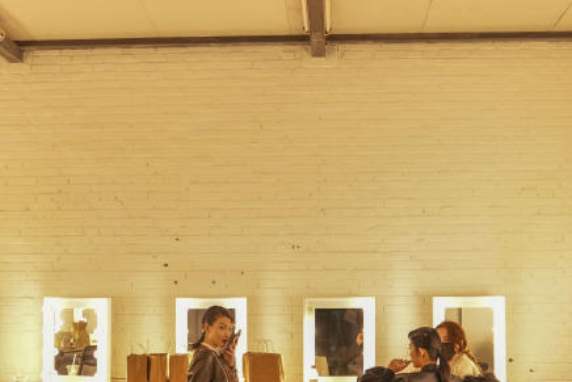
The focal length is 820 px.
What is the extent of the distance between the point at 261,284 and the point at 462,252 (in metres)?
1.68

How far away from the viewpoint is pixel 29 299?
22.8 feet

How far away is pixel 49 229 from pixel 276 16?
2606 millimetres

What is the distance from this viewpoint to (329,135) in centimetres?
690

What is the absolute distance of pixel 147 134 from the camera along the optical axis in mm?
6989

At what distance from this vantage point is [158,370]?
629 centimetres

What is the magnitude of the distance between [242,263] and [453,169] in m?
1.91

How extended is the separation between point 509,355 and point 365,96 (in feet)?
8.02

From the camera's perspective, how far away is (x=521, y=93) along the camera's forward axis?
6873 mm

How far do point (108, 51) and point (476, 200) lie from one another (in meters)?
3.35

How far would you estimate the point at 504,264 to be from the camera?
22.0ft

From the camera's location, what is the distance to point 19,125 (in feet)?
23.3

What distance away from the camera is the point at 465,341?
245 inches

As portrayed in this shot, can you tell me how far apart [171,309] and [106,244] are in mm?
771

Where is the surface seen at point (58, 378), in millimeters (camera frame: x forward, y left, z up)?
(6633, 1857, -1533)

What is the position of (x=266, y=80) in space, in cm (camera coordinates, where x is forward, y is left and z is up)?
(700, 16, 92)

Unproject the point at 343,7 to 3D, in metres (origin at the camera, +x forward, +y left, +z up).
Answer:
(6.28, -0.43, 1.37)

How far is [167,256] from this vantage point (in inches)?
271
